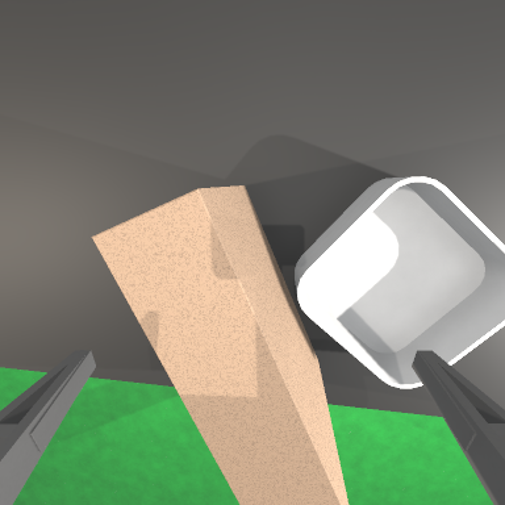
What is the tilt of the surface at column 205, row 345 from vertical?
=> 90 degrees
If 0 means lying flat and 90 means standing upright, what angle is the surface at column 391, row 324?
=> 0 degrees
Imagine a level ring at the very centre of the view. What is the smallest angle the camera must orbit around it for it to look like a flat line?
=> 75 degrees
